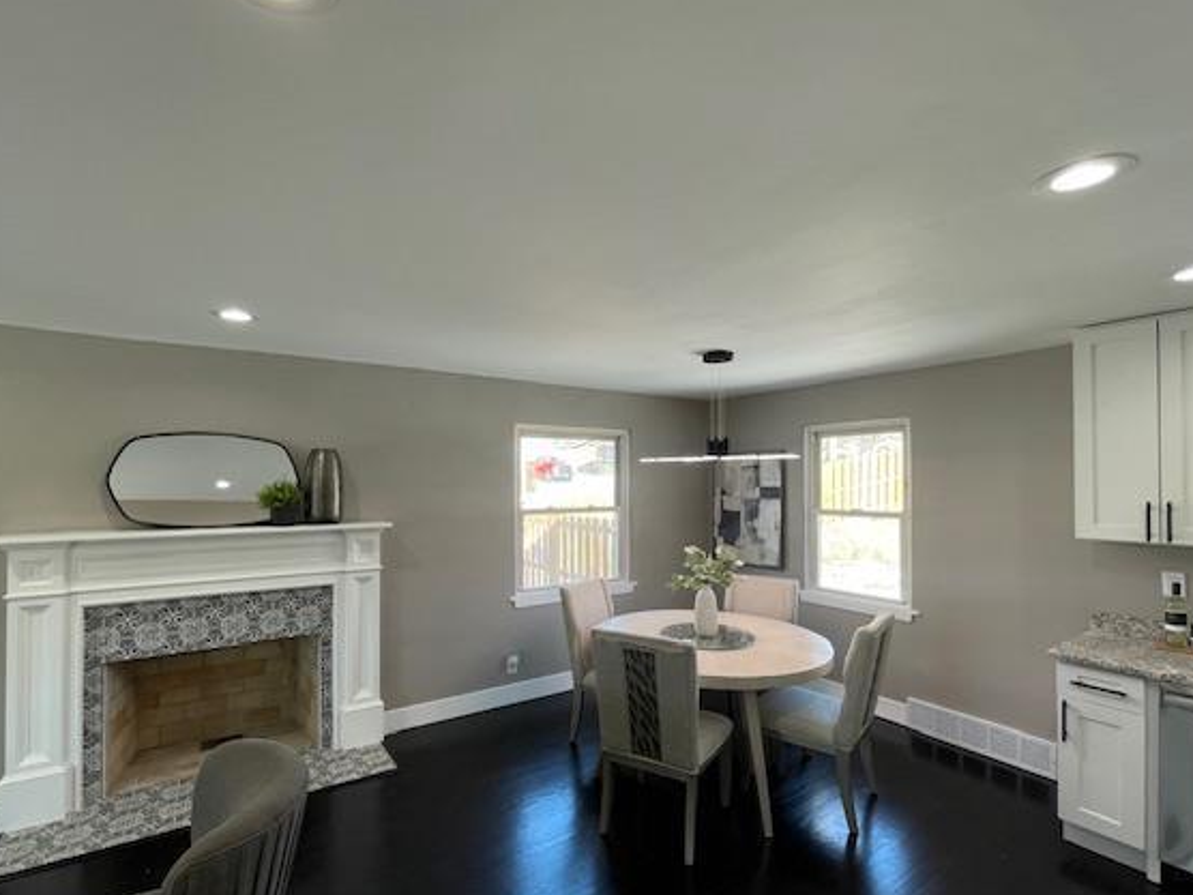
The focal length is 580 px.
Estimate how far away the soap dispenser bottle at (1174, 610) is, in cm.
274.0
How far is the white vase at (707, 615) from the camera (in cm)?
339.4
